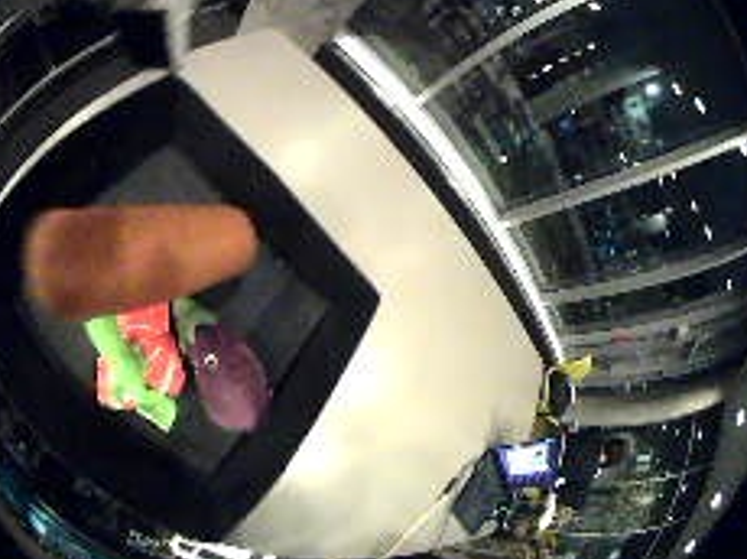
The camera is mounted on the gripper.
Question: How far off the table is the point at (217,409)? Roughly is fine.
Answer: 8cm

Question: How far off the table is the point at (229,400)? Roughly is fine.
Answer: 9cm

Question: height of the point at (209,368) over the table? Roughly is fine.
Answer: 8cm

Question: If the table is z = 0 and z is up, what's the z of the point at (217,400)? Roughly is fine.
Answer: 8cm

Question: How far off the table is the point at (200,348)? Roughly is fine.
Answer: 7cm

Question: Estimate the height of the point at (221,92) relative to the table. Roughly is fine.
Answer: 0cm

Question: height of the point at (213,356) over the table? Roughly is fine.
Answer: 8cm

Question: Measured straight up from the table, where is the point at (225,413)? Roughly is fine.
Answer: 8cm

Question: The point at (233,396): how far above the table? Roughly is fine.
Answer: 9cm

